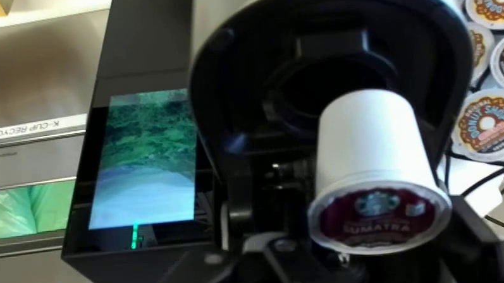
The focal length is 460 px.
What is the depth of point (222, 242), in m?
0.239
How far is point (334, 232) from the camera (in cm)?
16.4
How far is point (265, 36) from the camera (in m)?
0.169
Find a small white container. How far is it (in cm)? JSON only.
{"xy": [378, 211], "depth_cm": 15.5}
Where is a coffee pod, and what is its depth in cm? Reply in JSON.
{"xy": [502, 3], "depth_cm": 33.8}
